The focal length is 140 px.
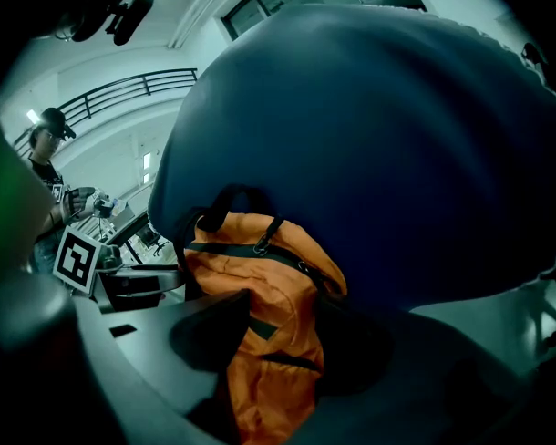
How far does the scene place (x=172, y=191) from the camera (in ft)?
0.63

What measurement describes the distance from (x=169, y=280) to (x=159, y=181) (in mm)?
172

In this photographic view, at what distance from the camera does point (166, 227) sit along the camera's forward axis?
0.730ft

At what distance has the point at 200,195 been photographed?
16.3 centimetres

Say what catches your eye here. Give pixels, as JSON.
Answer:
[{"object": "balcony railing", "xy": [124, 91]}, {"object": "person", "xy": [51, 173]}]

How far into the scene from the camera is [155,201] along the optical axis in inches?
8.15

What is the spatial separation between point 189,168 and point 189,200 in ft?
0.15

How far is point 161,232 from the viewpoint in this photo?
0.23 m

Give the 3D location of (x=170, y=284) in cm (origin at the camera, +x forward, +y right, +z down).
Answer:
(14.1, -13.7, 7.9)

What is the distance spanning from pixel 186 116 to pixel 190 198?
120 mm

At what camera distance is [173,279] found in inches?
5.80

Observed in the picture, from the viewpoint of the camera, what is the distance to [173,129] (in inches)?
6.62

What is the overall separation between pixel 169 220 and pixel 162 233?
45mm

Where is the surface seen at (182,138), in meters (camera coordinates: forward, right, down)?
(0.157, -0.136, -0.120)

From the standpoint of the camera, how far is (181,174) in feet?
0.57
